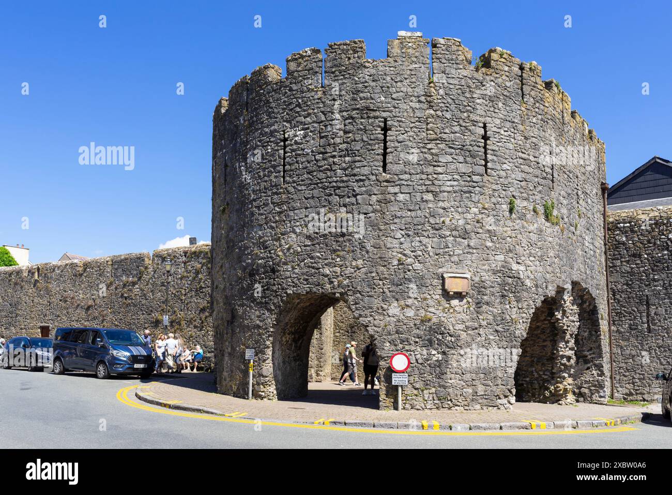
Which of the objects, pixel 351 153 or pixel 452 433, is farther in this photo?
pixel 351 153

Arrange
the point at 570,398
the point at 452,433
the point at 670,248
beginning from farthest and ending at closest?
the point at 670,248 → the point at 570,398 → the point at 452,433

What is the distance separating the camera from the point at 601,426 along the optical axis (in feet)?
37.7

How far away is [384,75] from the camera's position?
43.5 feet

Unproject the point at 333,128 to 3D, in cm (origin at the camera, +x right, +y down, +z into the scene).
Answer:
(-7, -277, 1344)

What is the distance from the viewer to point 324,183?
13367 millimetres

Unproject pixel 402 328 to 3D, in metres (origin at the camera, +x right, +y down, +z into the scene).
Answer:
(1.44, 1.76, 12.49)

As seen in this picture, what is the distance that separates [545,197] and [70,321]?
91.4ft

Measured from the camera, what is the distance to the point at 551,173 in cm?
1457

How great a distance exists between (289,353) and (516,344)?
554 centimetres

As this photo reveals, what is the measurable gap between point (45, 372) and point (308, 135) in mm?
15307

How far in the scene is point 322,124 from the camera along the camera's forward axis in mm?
13570

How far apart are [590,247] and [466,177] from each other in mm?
6204

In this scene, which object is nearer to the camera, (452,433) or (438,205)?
(452,433)

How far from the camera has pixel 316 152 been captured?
13555mm

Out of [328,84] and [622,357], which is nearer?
[328,84]

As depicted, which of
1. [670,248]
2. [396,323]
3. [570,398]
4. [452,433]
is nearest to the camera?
[452,433]

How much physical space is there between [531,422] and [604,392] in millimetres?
7087

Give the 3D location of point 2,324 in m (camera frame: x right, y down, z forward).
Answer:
(-21.31, 4.89, 36.88)

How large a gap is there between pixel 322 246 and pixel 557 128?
23.1 feet

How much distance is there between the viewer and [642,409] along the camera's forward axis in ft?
48.2

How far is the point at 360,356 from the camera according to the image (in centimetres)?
2152

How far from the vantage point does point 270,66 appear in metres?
14.5
